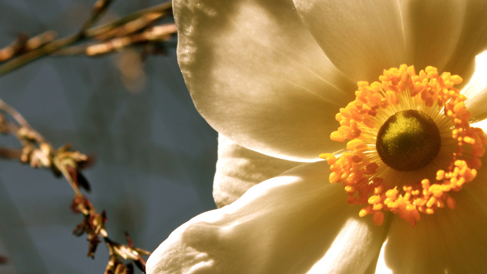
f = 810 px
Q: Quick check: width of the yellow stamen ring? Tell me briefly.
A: The yellow stamen ring is approximately 2.1 centimetres in width.
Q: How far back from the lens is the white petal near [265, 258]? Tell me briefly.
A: The distance from the camera to the white petal near [265, 258] is 10.2 centimetres.
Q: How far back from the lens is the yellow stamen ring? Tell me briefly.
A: The distance from the camera to the yellow stamen ring is 10.6 centimetres.
